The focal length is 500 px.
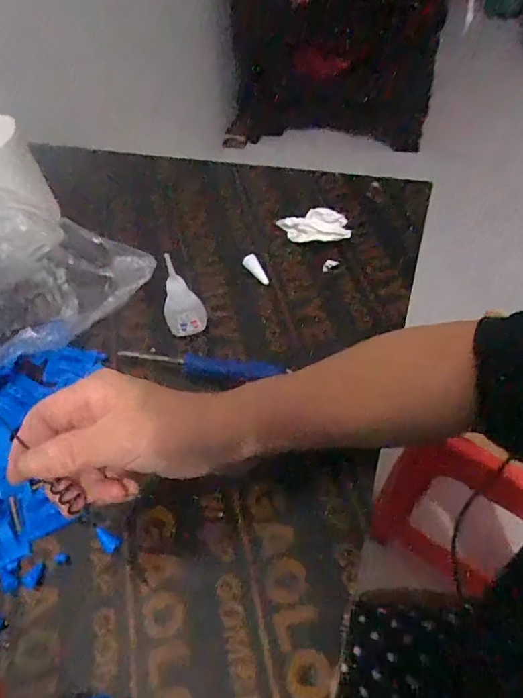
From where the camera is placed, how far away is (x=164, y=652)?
1.010 ft

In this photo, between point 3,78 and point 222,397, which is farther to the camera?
point 3,78

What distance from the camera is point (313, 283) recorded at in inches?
19.14

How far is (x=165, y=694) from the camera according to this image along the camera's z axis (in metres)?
0.29

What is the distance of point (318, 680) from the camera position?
295 millimetres

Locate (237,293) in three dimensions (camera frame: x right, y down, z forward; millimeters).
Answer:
(-23, -54, 487)

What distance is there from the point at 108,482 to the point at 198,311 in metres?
0.18

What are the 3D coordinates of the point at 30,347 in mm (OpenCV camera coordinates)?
(-203, -1, 436)

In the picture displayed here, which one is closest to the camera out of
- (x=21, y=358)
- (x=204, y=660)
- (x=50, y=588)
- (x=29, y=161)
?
(x=204, y=660)

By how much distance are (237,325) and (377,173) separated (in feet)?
0.83

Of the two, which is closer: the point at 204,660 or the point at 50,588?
the point at 204,660

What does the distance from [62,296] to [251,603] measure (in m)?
0.34

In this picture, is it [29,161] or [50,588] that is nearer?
[50,588]

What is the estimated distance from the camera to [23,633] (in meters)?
0.32

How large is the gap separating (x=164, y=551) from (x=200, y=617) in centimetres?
5.0

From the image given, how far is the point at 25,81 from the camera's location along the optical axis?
0.70 m

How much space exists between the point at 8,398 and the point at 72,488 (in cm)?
16.1

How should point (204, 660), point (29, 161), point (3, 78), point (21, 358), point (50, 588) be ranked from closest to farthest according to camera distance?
1. point (204, 660)
2. point (50, 588)
3. point (21, 358)
4. point (29, 161)
5. point (3, 78)

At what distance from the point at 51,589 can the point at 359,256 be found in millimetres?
384

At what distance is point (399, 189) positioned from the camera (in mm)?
558

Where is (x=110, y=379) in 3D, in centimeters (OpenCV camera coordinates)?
(-9.4, 1.9, 30.7)

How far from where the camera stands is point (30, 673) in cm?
30.6

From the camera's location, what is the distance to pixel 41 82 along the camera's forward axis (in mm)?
700
